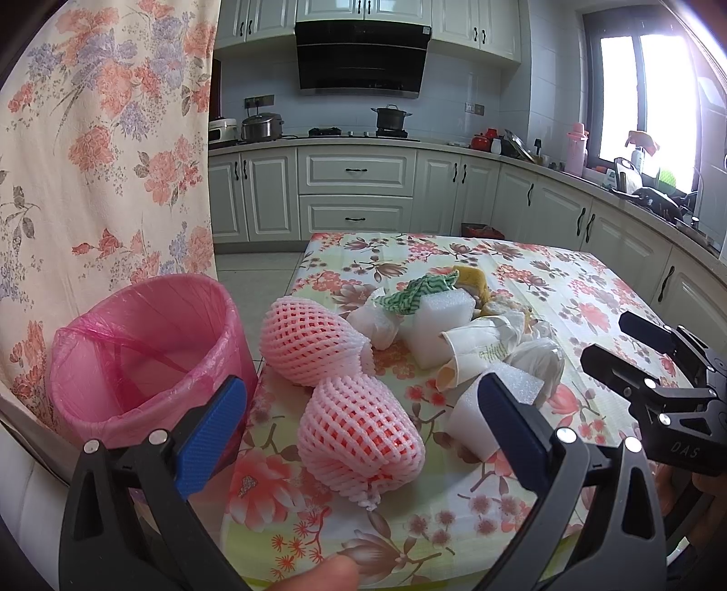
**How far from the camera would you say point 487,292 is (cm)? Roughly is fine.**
About 36 cm.

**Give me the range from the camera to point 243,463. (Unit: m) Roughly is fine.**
0.20 m, roughly.

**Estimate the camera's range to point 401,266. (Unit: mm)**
The depth is 493 mm.

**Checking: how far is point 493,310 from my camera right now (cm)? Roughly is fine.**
Point 493,310 sits about 34 cm away.

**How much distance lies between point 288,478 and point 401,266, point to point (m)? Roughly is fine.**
I get 0.39 m.

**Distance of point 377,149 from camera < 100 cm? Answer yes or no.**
no

